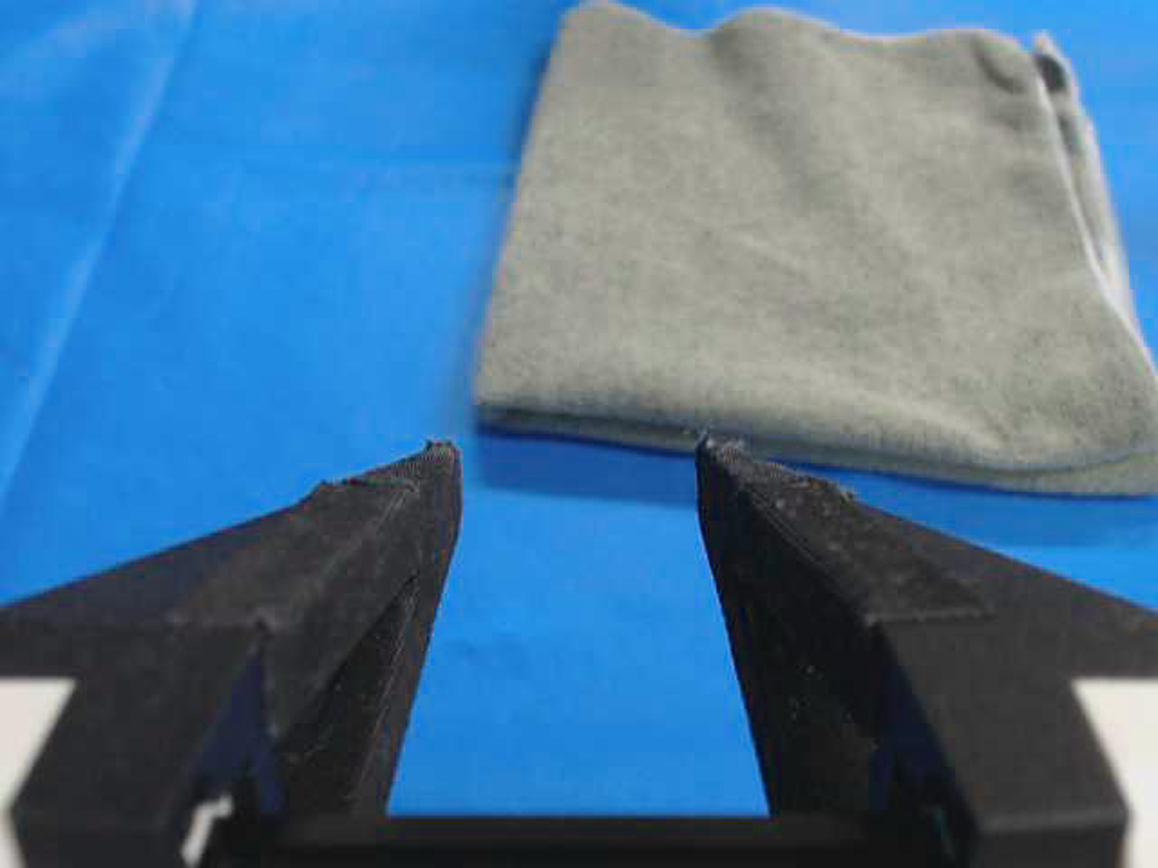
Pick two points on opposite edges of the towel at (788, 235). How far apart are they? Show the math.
Actual span ≈ 23.3 cm
Edges: (515, 201), (1125, 277)
Span in pixels = √((1125 − 515)² + (277 − 201)²) = 615 px
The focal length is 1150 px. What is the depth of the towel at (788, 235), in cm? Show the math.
Depth = focal length × actual span / span in pixels = 1150 × 23.3 / 615 = 43.6 cm
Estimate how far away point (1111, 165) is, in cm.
50.2
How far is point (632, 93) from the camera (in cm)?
49.9
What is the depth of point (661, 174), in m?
0.463
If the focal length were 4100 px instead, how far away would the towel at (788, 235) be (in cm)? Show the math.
Depth = focal length × actual span / span in pixels = 4100 × 23.3 / 615 = 155.3 cm
